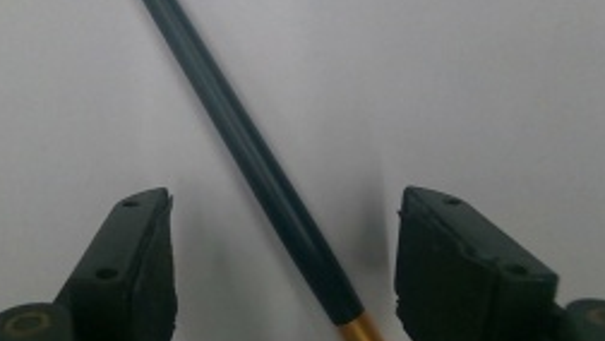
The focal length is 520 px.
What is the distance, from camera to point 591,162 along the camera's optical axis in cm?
12.1

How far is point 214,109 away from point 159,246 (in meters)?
0.038

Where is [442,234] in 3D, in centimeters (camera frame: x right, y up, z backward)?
(2.1, -1.0, -8.2)

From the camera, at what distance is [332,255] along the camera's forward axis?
113mm

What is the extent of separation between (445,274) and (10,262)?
0.092 metres

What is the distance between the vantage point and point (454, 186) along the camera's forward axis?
0.119m

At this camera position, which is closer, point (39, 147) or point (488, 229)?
point (488, 229)

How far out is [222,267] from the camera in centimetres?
11.5

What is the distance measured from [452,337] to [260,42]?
7.0cm

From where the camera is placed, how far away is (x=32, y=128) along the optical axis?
4.31 inches

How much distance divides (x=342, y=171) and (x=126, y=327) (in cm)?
6.5

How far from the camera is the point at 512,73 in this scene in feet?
0.390

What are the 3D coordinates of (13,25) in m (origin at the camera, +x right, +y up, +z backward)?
(-0.063, 0.032, -0.108)

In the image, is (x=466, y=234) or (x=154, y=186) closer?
(x=466, y=234)

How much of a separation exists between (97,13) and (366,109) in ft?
0.203

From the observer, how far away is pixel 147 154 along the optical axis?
112 millimetres

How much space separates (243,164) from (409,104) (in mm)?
38

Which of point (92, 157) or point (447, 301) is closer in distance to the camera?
point (447, 301)

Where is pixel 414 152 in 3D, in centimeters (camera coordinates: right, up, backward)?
(2.4, 0.4, -11.8)

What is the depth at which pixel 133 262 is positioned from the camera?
0.068 meters

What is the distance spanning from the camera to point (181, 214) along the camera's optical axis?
0.373 feet
